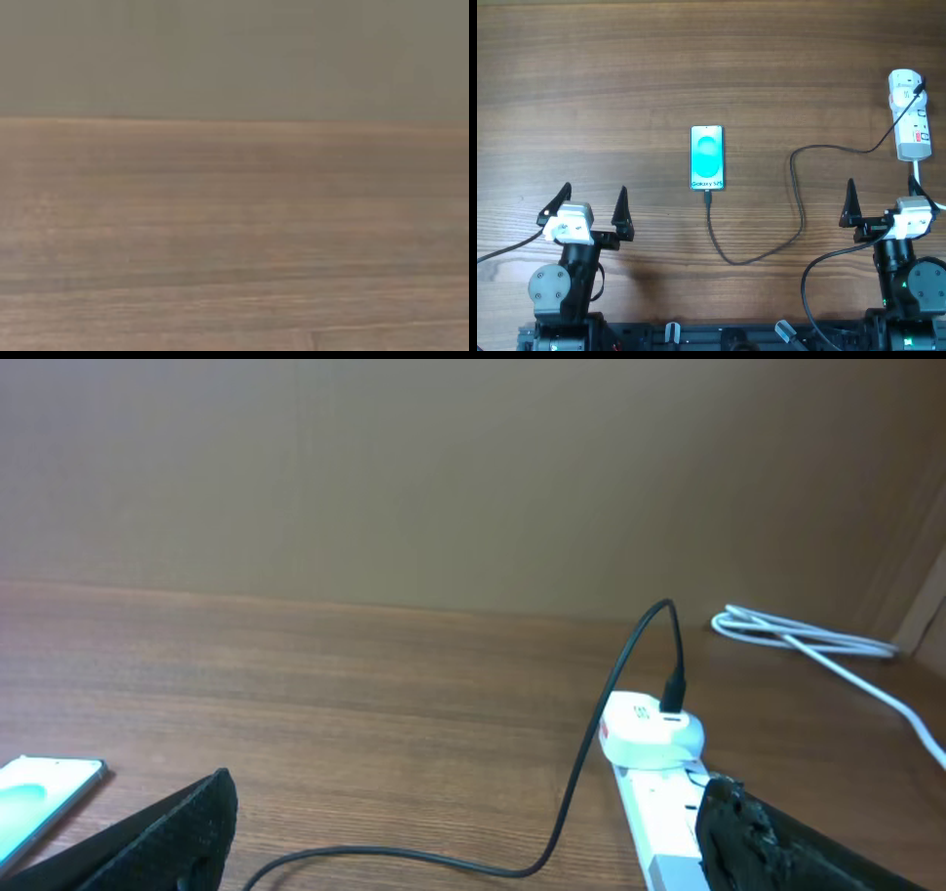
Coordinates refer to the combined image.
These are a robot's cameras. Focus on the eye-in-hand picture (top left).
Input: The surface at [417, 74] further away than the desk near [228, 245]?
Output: yes
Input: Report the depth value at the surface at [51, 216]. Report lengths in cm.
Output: roughly 48.0cm
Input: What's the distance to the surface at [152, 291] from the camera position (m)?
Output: roughly 0.411m
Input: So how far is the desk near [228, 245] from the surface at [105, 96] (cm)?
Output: roughly 22.1cm
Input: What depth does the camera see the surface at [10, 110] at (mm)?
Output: roughly 618mm
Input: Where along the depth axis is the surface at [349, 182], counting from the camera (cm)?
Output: roughly 53.9cm
